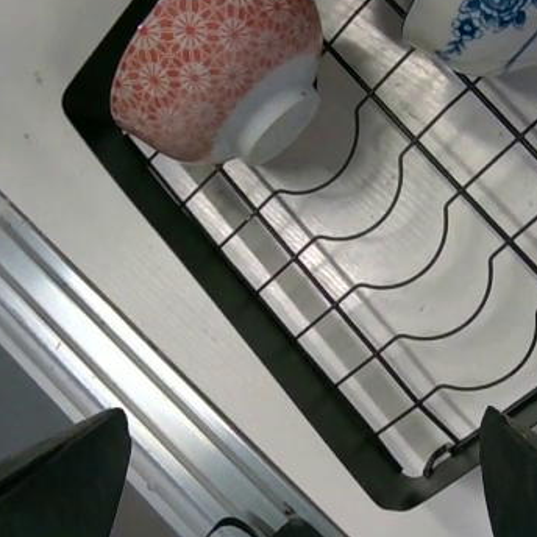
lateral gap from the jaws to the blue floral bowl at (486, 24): right 6.6 cm
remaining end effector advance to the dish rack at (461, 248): 16.8 cm
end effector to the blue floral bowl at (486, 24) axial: 16.0 cm
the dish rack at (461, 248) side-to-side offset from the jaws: right 7.7 cm
